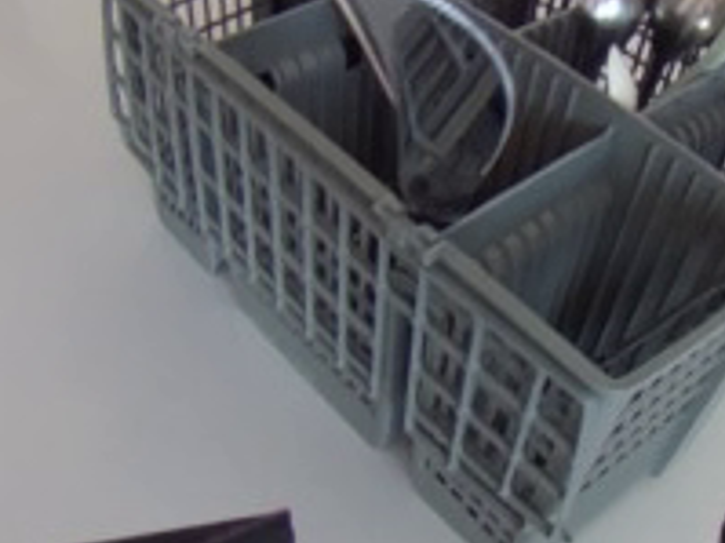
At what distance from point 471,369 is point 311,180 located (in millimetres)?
61

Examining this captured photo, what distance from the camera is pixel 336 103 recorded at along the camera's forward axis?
0.922ft

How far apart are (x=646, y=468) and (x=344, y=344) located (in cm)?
11.0

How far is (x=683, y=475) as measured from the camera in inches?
10.60

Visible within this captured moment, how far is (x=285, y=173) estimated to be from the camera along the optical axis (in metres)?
0.217

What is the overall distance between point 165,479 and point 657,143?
0.187 metres

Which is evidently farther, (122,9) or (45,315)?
(45,315)

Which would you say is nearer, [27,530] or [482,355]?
[482,355]

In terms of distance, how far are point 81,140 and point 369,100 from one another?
165 mm

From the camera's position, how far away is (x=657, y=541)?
25.3 cm

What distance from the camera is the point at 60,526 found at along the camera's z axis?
0.837 ft

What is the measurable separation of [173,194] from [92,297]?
5.8 centimetres

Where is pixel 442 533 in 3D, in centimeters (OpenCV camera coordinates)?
(2.4, 8.4, 25.6)

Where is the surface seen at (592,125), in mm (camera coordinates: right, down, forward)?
(63, -41, 221)

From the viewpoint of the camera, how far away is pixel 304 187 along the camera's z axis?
211mm

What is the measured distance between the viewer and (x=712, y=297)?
195mm

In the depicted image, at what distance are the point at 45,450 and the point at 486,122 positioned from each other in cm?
18.5

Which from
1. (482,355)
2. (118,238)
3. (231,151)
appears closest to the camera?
(482,355)

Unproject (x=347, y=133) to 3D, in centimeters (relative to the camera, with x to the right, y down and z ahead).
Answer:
(-0.6, -4.9, 29.1)

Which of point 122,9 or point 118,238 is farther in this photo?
point 118,238

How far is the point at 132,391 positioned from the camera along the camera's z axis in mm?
290

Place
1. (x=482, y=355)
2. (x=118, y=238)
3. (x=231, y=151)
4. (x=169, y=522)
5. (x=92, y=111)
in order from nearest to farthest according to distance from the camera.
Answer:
(x=482, y=355) < (x=231, y=151) < (x=169, y=522) < (x=118, y=238) < (x=92, y=111)

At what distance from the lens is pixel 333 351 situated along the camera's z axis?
24.4cm
